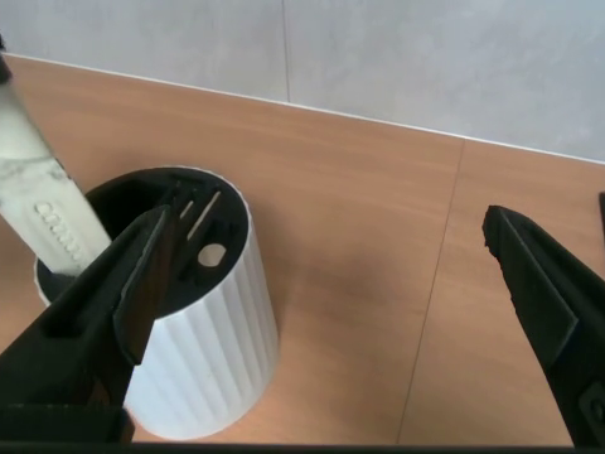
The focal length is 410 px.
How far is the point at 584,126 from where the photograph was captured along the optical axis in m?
0.565

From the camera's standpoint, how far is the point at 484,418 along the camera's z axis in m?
0.376

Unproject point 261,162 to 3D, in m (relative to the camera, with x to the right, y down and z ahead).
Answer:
(-0.065, -0.103, 0.653)

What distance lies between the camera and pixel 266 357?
1.195 feet

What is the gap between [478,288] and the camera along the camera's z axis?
0.475 metres

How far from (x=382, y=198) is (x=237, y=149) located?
0.840ft

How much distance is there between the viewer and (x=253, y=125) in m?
0.713

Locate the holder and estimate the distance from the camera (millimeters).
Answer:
(216, 341), 273 millimeters

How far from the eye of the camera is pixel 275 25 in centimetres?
64.2

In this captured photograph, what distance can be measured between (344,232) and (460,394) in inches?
9.36

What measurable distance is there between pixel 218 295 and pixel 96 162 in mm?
554

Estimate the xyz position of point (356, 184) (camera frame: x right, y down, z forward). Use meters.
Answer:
(0.079, -0.062, 0.609)

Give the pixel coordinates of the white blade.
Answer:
(39,208)

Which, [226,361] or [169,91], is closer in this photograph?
[226,361]

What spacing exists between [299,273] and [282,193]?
0.492 feet

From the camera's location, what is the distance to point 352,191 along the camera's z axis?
60.1 cm

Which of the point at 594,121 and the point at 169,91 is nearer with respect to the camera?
the point at 594,121

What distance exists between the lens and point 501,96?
0.580m
